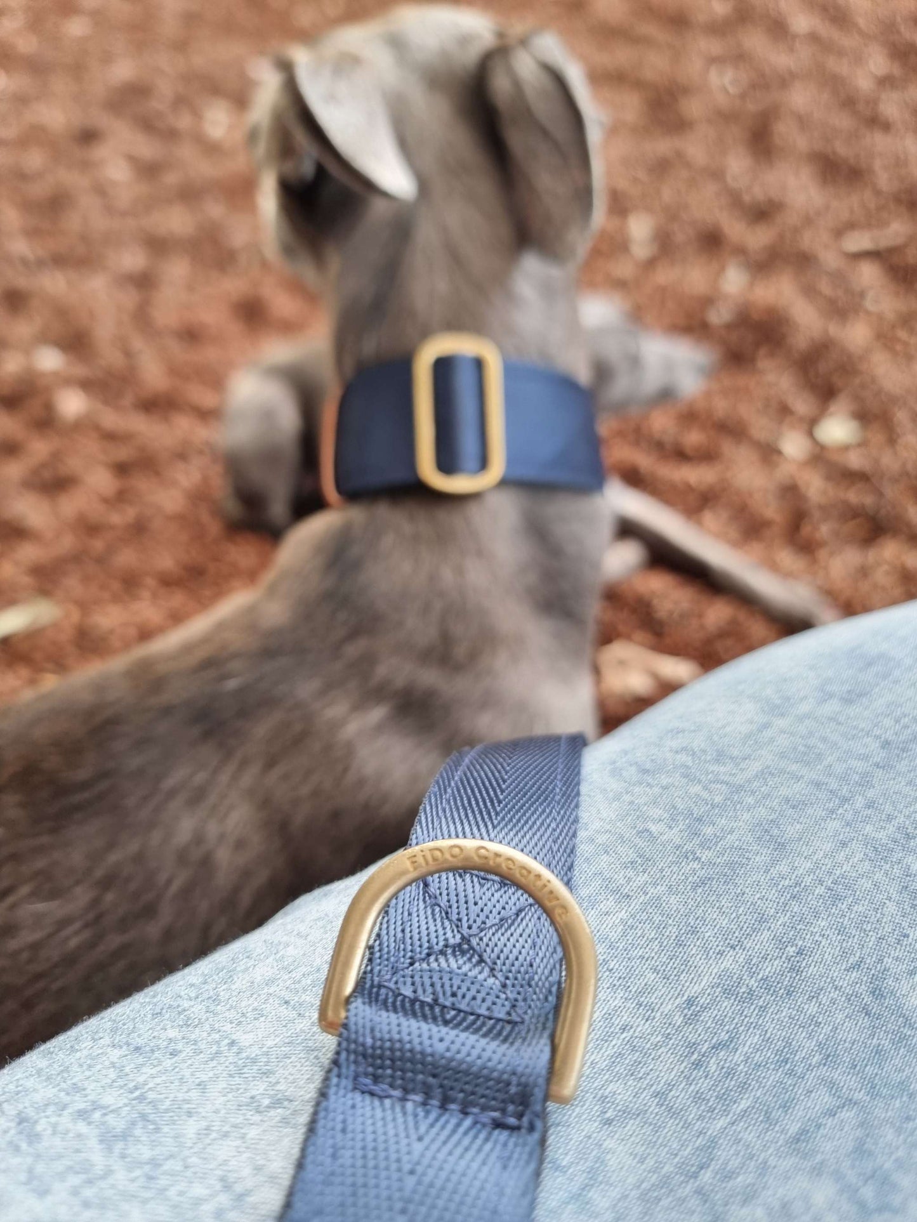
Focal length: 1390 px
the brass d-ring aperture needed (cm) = 3.4
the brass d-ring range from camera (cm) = 18.6
